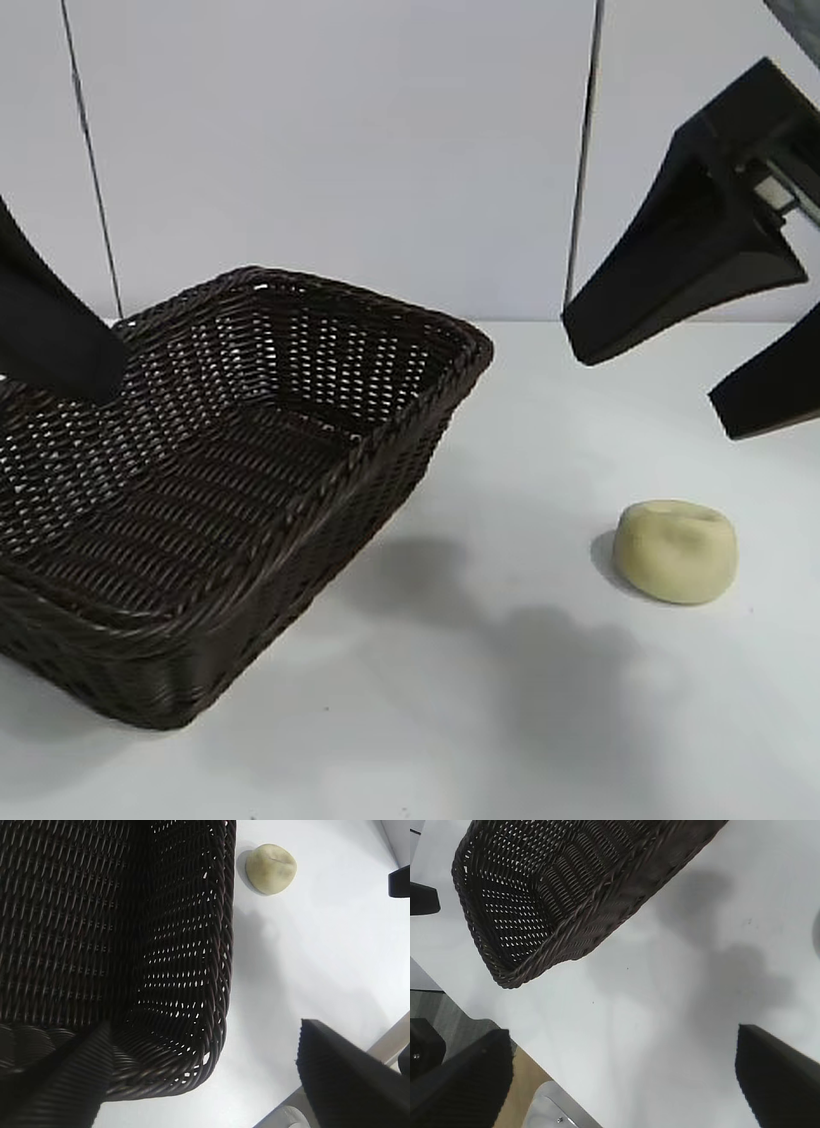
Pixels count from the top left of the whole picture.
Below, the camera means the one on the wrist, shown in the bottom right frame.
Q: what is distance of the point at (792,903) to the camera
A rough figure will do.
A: ~27 centimetres.
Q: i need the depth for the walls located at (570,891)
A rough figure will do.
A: ~38 centimetres.
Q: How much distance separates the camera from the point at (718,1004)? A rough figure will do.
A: ~29 centimetres.
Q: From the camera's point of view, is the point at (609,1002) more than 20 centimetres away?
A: Yep.
